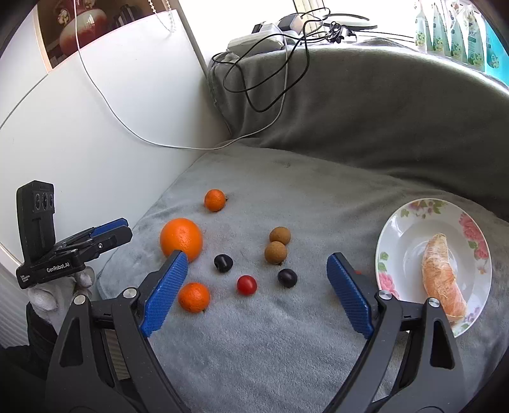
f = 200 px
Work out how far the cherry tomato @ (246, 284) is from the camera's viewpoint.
About 20.5 cm.
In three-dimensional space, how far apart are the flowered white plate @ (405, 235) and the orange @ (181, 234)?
About 28.5 cm.
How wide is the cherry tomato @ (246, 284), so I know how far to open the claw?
About 2.3 cm.
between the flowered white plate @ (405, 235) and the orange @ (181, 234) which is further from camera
The orange.
